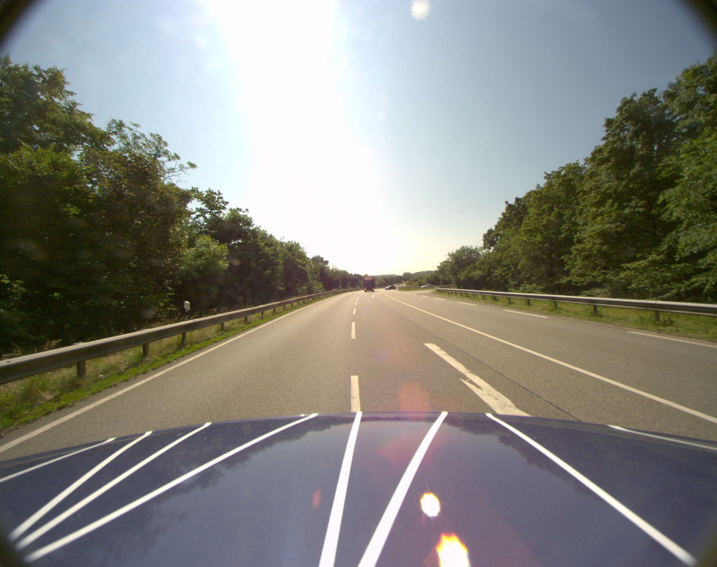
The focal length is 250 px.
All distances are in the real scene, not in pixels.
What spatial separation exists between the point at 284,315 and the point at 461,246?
1807 inches

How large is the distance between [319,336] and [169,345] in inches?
158

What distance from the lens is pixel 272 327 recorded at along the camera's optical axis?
10.2 m

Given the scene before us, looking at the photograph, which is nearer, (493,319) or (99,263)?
(99,263)

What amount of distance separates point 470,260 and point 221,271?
149ft

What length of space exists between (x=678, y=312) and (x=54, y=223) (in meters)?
17.9

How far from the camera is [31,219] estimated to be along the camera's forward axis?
26.3ft

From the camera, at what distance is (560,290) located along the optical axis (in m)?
28.0

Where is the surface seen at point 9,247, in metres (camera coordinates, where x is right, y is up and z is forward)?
(-10.47, 1.16, 7.52)

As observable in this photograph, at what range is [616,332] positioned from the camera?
24.4 feet

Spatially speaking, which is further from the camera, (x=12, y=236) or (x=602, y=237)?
(x=602, y=237)

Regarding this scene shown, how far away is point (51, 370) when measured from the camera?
3.70 m

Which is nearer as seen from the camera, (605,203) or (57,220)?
(57,220)

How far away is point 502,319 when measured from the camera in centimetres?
1057

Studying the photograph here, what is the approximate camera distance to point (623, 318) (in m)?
9.73

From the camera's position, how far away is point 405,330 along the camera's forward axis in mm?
8871

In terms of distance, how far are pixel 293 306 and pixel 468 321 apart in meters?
12.7

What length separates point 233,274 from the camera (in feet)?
64.5

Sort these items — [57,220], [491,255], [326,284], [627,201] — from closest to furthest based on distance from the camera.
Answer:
1. [57,220]
2. [627,201]
3. [491,255]
4. [326,284]

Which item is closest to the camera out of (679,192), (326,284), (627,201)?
(679,192)

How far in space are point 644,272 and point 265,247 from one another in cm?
2583

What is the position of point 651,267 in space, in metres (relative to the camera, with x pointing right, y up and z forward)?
(16.88, 1.10, 14.56)

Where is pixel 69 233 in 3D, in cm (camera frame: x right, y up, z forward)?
(-887, 159, 768)
